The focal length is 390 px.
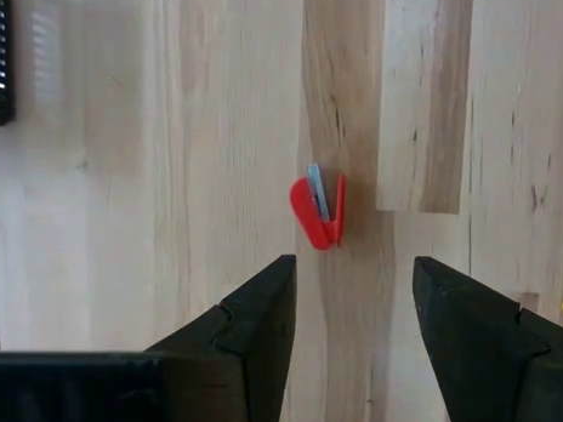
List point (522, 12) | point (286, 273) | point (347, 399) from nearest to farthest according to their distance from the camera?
1. point (286, 273)
2. point (522, 12)
3. point (347, 399)

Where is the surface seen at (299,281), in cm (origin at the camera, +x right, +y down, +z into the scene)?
(1.1, 4.1, 22.5)

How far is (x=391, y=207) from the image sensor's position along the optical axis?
20.8 cm

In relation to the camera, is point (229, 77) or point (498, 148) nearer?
point (498, 148)

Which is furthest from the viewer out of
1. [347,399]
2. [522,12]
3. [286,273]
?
[347,399]

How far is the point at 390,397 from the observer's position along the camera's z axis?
217 millimetres

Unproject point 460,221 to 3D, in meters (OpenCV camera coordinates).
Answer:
(0.095, 0.005, 0.200)

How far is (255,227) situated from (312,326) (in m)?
0.07

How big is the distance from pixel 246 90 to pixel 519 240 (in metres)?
0.17

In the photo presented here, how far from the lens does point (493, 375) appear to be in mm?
63

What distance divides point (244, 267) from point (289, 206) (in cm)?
4.5

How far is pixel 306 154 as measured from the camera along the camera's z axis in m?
0.22

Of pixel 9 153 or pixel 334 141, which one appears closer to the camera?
pixel 334 141

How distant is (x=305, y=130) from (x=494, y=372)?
171mm

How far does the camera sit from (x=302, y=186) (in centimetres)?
20.7

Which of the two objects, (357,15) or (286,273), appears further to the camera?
(357,15)

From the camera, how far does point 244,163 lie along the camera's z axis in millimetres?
227

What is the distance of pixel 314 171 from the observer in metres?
0.20

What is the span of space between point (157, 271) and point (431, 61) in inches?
7.75

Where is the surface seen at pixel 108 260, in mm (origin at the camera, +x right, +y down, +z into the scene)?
(-106, 30, 254)

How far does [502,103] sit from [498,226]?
63mm

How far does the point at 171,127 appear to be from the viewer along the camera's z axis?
0.774 ft

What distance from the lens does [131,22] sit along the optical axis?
0.776ft
